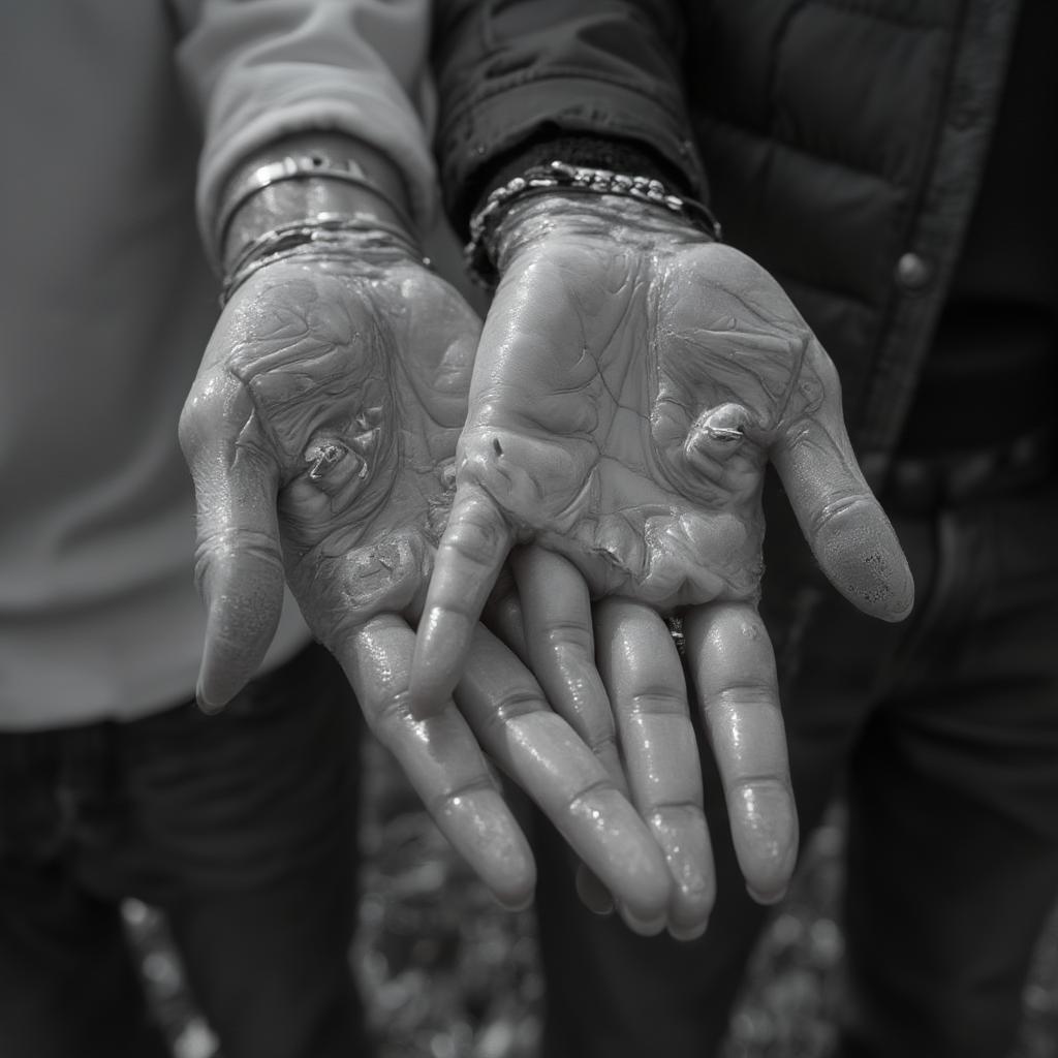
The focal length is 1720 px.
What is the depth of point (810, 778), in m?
0.546
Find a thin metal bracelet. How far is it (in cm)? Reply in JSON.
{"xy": [571, 184], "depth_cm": 45.4}
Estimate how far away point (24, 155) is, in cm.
43.9
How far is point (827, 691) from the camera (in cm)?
52.5
